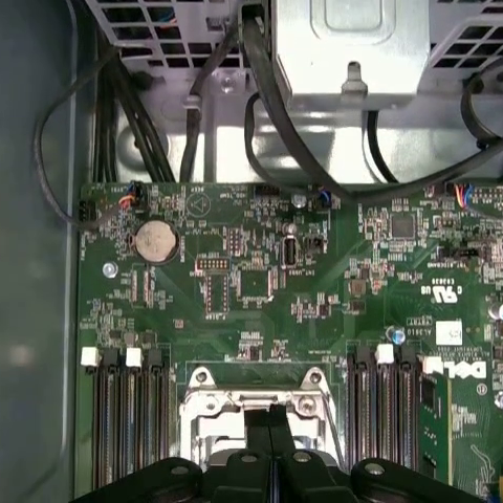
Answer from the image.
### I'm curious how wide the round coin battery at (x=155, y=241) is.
2.1cm

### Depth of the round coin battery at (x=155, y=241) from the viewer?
20.3cm

